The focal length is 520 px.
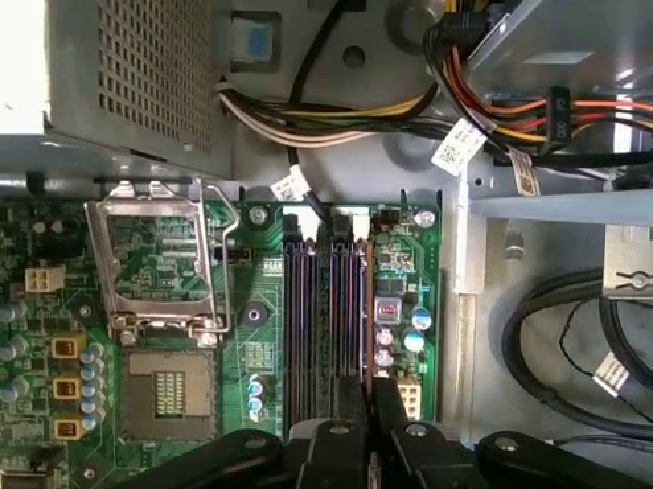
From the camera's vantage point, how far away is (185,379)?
23.1 cm

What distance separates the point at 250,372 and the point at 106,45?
0.526 ft

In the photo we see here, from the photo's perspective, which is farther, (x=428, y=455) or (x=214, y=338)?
(x=214, y=338)

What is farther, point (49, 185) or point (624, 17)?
point (49, 185)

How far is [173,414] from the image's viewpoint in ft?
0.77

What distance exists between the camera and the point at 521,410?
246mm

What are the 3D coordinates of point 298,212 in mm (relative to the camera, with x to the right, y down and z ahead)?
(-12, -13, 216)

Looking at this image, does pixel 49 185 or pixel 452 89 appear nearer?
pixel 452 89

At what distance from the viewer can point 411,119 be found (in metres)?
0.22

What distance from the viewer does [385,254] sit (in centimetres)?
22.7

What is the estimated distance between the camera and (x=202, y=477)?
0.10 m

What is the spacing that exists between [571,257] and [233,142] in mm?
163

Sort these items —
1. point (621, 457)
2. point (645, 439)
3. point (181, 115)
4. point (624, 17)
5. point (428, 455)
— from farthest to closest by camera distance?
point (621, 457) → point (645, 439) → point (181, 115) → point (624, 17) → point (428, 455)

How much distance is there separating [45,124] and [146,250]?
150 millimetres

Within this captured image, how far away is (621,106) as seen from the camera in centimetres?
20.3

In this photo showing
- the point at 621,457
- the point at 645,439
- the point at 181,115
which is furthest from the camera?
the point at 621,457

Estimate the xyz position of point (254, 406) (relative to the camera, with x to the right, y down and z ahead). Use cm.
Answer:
(-3.2, 7.2, 23.3)

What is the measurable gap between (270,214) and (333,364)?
70 millimetres

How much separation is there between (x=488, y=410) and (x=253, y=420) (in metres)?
0.11

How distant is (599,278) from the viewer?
0.742 feet

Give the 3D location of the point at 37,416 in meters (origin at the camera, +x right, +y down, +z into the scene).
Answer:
(-0.131, 0.078, 0.235)

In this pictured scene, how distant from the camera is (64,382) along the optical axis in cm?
22.7

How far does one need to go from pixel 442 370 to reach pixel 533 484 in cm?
14.4
